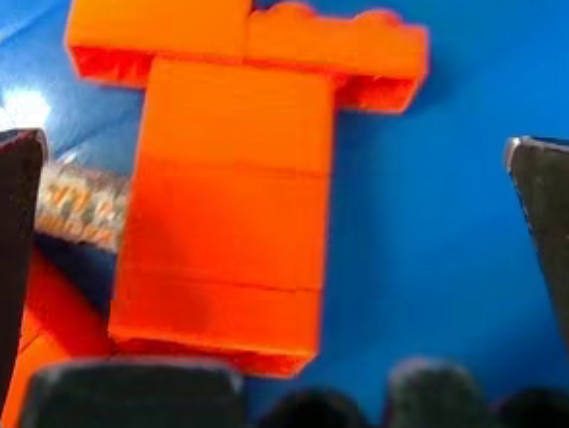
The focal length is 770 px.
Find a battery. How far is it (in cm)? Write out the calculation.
Position in the image: (82, 200)
Endpoints: (73, 240), (89, 168)
Span in pixels = sqrt((89 - 73)**2 + (240 - 168)**2) = 74 px
Actual span ~ 1.2 cm
Distance from the camera = focal length * actual span / span in pixels = 770 * 1.2 / 74 = 12.5 cm
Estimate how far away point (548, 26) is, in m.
0.130
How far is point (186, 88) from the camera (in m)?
0.114
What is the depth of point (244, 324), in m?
0.105
